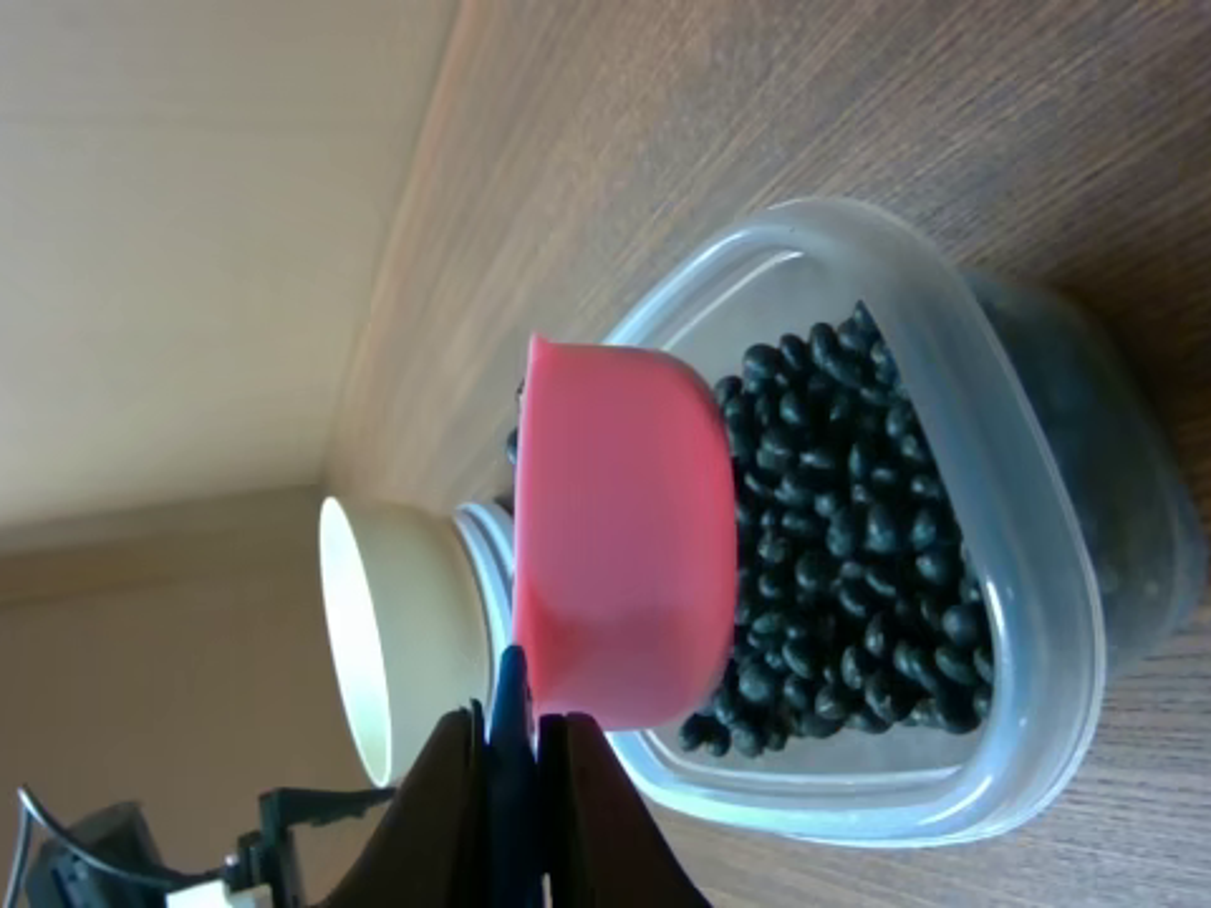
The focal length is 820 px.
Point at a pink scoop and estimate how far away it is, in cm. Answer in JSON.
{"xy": [624, 477], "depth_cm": 12.9}
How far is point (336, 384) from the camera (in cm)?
92.5
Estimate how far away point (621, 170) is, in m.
0.33
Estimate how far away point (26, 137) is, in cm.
48.2
